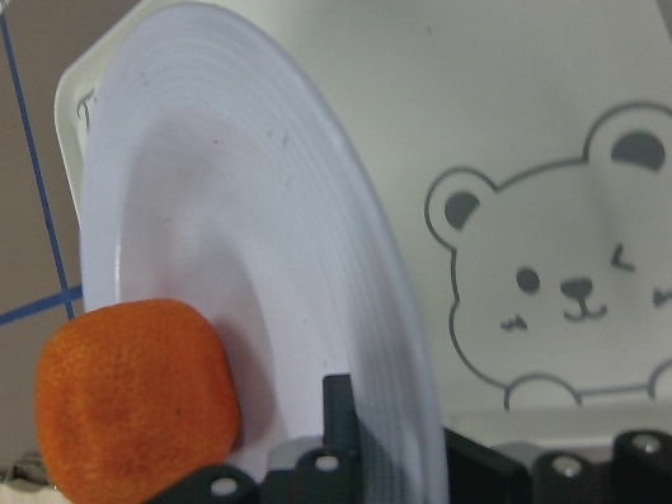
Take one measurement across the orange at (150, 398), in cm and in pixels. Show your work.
Real span ≈ 9.0 cm
Edges: (36, 426), (232, 379)
Span in pixels = sqrt((232 - 36)^2 + (426 - 379)^2) = 202 px
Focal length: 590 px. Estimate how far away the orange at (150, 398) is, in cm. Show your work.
Distance from the camera = focal length * real span / span in pixels = 590 * 9.0 / 202 = 26.3 cm
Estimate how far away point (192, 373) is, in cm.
25.8
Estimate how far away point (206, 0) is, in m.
0.329
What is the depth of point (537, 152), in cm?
22.6
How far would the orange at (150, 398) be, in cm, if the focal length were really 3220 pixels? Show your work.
Distance from the camera = focal length * real span / span in pixels = 3220 * 9.0 / 202 = 143.5 cm
